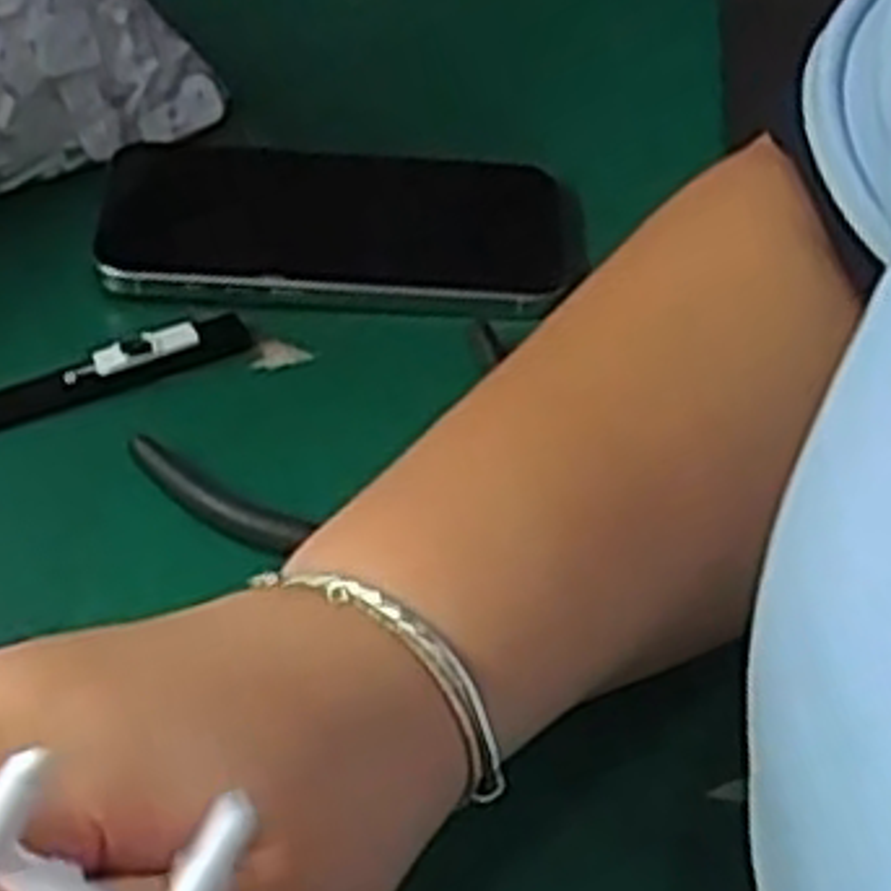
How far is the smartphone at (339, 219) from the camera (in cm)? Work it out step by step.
Edges: (96, 219), (583, 246)
Real span across the line of sight ≈ 15.6 cm
Span in the image = √((583 − 96)² + (246 − 219)²) = 488 px
Focal length ≈ 1520 px
Depth = focal length × real span / span in the image = 1520 × 15.6 / 488 = 48.6 cm
